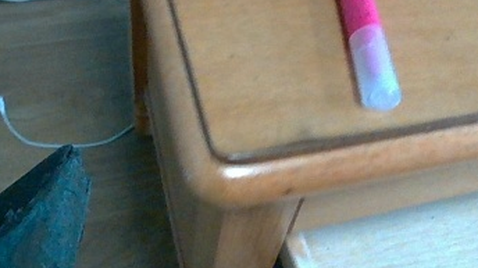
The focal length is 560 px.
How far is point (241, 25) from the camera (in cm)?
26.3
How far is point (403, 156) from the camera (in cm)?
23.2
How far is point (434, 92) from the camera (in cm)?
24.9
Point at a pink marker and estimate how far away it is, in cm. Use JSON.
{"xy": [373, 64], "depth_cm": 23.9}
